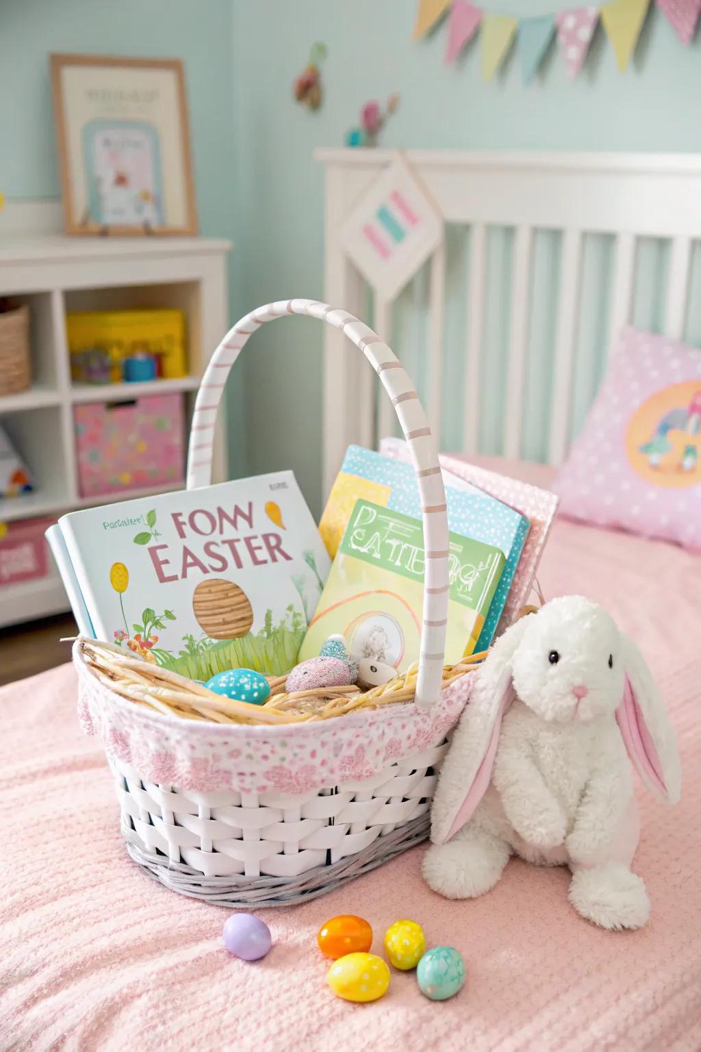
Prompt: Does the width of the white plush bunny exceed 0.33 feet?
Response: yes

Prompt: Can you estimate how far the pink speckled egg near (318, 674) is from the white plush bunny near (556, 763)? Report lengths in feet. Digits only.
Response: 0.7

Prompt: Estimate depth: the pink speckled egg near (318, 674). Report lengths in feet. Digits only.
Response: 4.5

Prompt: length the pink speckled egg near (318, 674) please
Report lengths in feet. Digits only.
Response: 0.2

